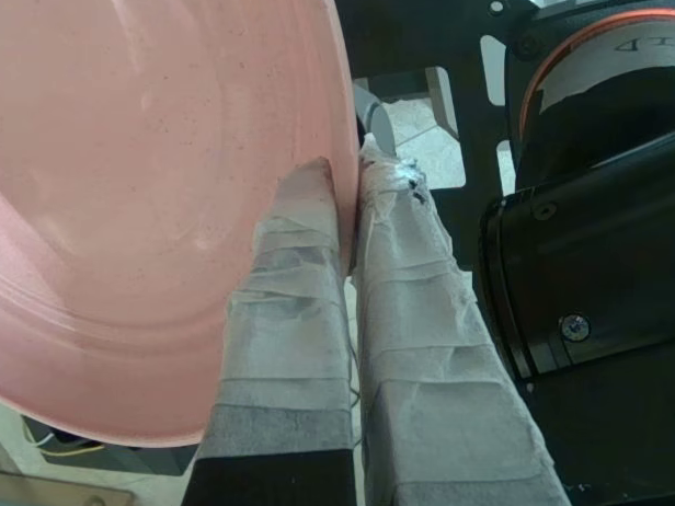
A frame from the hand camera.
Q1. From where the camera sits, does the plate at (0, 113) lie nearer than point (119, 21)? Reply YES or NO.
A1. NO

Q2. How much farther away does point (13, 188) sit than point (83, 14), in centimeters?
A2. 3.6 cm

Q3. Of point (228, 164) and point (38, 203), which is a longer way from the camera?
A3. point (38, 203)

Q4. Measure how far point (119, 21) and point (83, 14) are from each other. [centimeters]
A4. 1.2 cm

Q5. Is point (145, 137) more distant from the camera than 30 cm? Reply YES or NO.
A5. NO

